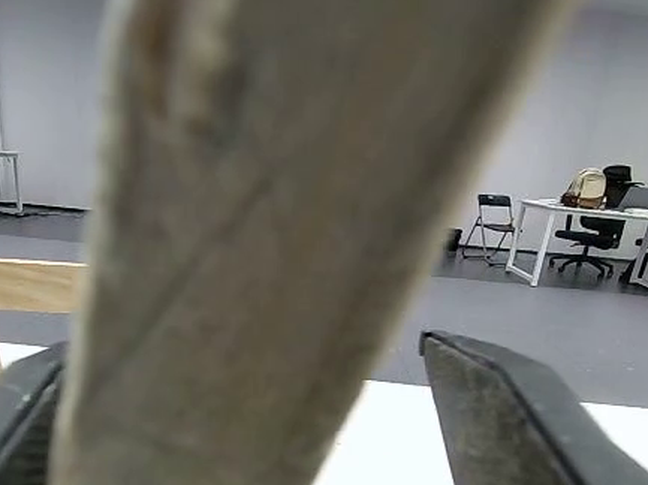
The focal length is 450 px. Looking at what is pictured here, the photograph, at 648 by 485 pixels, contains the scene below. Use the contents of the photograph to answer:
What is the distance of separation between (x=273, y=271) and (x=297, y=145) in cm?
1.4

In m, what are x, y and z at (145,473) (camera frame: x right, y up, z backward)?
(-0.023, -0.030, -0.054)

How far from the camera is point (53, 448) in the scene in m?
0.06

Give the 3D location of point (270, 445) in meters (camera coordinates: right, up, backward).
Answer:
(-0.007, -0.027, -0.058)

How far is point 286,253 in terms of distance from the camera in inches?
2.12

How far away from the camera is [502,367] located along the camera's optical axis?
0.07 m

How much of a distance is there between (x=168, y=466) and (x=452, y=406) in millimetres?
55

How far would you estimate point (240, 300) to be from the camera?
0.05 meters

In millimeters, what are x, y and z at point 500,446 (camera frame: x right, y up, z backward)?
(28, -32, -69)

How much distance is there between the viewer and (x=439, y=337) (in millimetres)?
95

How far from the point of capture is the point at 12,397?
2.39 inches

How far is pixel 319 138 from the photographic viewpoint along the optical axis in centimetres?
5.2

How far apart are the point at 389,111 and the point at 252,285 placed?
24 millimetres

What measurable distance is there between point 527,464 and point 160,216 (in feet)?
0.20

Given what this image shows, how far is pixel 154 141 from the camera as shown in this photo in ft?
0.17

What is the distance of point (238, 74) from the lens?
5.0 centimetres

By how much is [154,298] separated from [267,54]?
0.096 feet

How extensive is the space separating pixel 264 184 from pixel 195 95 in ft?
0.04
